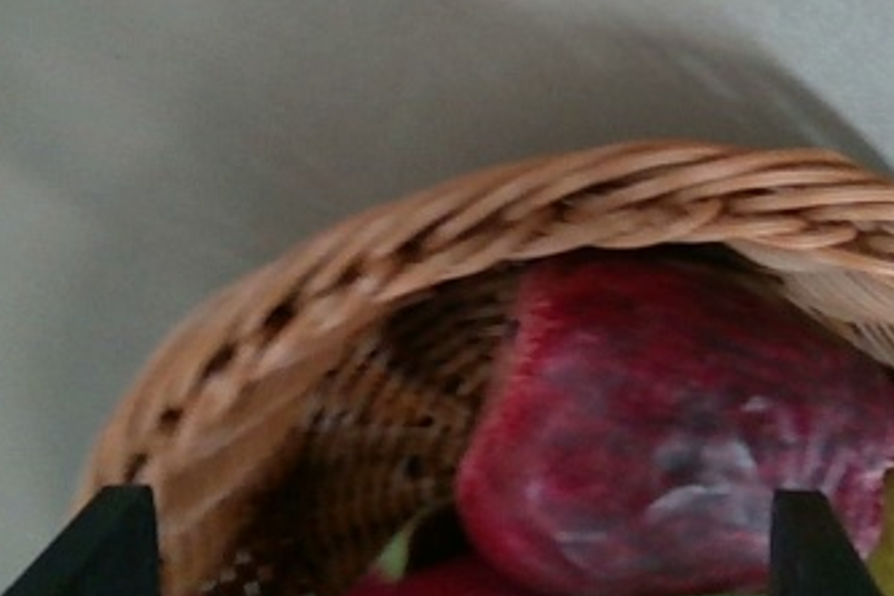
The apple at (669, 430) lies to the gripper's right.
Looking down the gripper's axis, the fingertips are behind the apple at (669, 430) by 2.1 centimeters.
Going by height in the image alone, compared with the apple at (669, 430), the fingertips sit lower.
